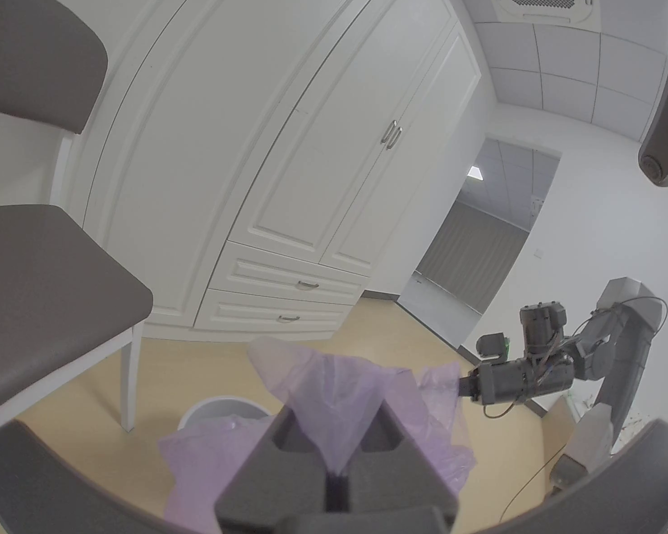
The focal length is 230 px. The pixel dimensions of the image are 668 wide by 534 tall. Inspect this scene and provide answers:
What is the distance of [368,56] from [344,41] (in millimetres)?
104

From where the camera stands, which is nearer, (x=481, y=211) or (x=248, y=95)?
(x=248, y=95)

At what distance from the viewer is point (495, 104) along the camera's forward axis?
211.8cm

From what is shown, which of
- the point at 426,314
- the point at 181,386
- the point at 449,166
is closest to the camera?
the point at 181,386

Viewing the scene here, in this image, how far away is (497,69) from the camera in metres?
1.646

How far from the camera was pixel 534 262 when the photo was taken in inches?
72.45

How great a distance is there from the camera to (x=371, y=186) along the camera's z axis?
91.3 cm

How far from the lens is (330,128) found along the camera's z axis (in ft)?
2.193

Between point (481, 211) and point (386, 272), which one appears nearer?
point (386, 272)

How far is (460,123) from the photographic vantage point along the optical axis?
1.907m

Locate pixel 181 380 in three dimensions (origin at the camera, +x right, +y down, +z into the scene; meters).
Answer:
(-0.485, 0.374, 0.635)

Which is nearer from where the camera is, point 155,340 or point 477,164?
point 155,340

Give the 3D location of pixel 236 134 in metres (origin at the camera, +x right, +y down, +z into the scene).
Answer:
(-0.258, -0.342, 0.527)

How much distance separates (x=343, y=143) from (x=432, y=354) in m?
1.869

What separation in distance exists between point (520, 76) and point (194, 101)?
2983mm

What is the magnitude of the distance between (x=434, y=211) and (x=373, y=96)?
1.992m

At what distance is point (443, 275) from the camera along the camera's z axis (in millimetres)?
5125

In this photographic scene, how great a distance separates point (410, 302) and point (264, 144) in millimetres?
3154

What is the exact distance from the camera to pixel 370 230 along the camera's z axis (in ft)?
3.439

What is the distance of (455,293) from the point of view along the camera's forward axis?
5153mm

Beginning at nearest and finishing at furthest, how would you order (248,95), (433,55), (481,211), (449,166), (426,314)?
1. (248,95)
2. (433,55)
3. (449,166)
4. (426,314)
5. (481,211)

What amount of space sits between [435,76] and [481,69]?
1.851m

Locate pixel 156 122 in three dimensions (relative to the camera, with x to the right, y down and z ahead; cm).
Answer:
(-41.8, -32.6, 39.8)
